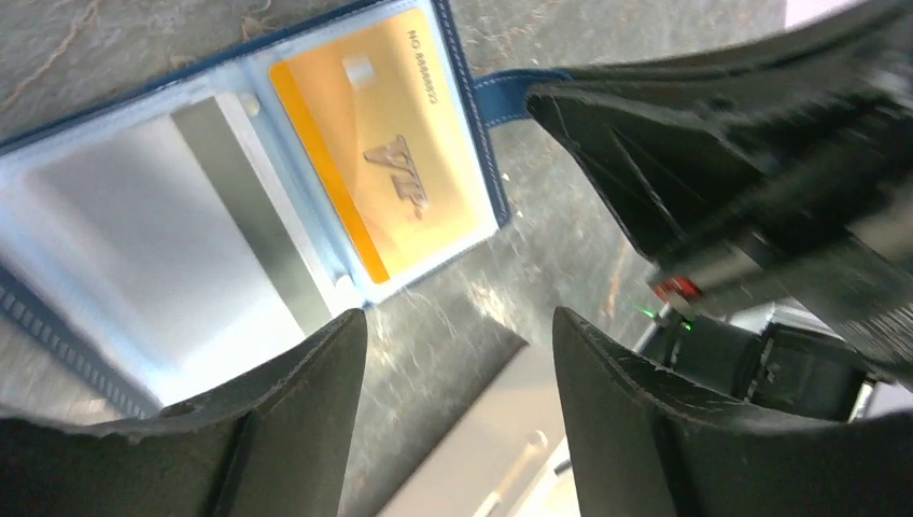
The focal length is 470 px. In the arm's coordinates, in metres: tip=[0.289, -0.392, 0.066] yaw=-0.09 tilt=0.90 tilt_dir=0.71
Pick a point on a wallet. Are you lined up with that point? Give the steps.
Wallet: at (229, 205)
Going straight down, the gripper lands at: (384, 284)
Gap right in the image ~ -0.050 m
Gap up in the image ~ 0.037 m
Image right, in the arm's axes = (cos(yaw), sin(yaw)) = (cos(-0.09), sin(-0.09)) = (0.996, -0.090)
Image up, in the arm's axes = (-sin(yaw), cos(yaw)) = (0.090, 0.996)
Move = gap right * image right + gap up * image up = -0.050 * (0.996, -0.090) + 0.037 * (0.090, 0.996) = (-0.046, 0.041) m
Target = tip + move = (0.289, -0.392) + (-0.046, 0.041) = (0.243, -0.351) m
Distance to move = sqrt((-0.046)**2 + 0.041**2) = 0.062 m
Lined up (within 0.02 m)? 0.062 >= 0.02, so no
